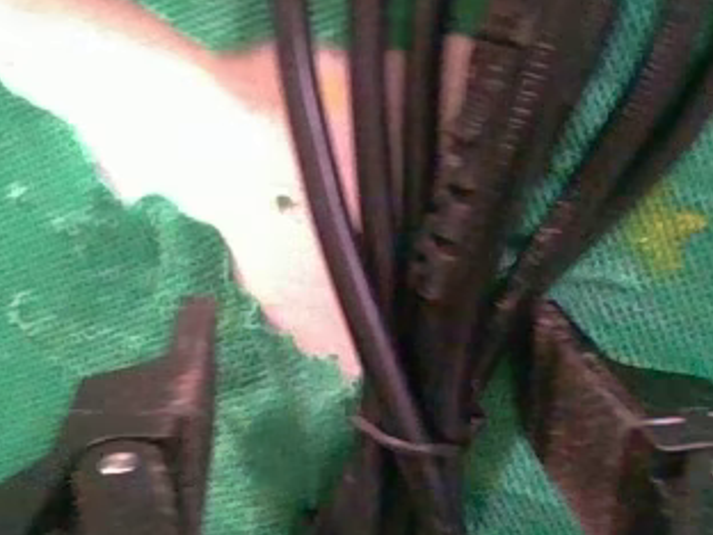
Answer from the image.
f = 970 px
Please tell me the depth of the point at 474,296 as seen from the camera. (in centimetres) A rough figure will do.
I'd estimate 14 cm.
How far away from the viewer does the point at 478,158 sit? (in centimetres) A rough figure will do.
Looks like 14 cm.
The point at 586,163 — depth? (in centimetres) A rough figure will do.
Its depth is about 14 cm.
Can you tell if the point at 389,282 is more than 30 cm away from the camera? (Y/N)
N
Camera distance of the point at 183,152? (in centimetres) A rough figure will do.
Around 17 cm.
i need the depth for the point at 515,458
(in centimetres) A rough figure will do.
The camera is 18 cm from the point at 515,458.
